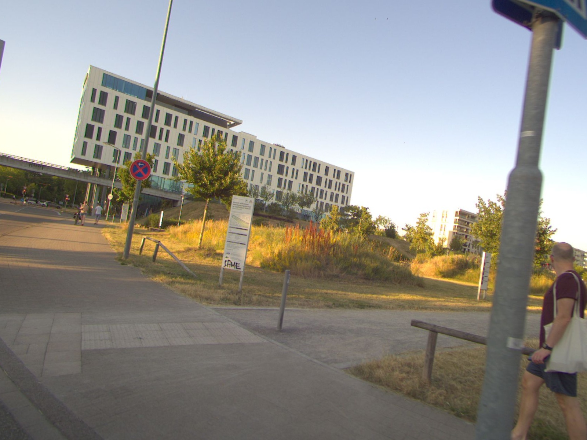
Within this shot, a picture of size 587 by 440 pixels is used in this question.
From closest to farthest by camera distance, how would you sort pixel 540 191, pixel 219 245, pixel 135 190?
pixel 540 191, pixel 219 245, pixel 135 190

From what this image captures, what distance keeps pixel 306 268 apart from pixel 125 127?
75792mm

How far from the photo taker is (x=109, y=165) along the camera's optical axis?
76553 millimetres

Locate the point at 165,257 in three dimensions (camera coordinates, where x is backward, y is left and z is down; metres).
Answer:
(-13.90, 4.83, 1.37)

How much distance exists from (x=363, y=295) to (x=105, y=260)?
7.50 metres

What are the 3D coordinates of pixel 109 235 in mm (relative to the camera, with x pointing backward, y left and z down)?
(-19184, 9487, 799)

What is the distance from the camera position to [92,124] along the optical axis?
7449cm

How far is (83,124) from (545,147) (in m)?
85.3

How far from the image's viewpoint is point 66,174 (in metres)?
62.6

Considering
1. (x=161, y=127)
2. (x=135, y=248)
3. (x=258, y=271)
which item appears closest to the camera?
(x=258, y=271)

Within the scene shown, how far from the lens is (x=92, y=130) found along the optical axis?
74.6 meters

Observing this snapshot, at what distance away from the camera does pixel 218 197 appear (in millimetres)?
17356

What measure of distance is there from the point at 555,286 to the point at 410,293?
11335 millimetres

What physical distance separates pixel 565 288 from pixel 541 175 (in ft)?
5.31

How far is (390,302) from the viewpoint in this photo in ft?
34.8

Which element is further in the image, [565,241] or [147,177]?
[147,177]

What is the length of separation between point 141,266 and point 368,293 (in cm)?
703

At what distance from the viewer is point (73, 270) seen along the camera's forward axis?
25.8 ft

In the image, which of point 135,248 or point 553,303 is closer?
point 553,303

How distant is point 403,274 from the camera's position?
16.6m

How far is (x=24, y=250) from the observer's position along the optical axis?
32.3ft

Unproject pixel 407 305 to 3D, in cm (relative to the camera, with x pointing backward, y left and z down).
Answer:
(-1027, -329, 238)

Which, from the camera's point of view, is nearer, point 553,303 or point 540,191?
point 540,191
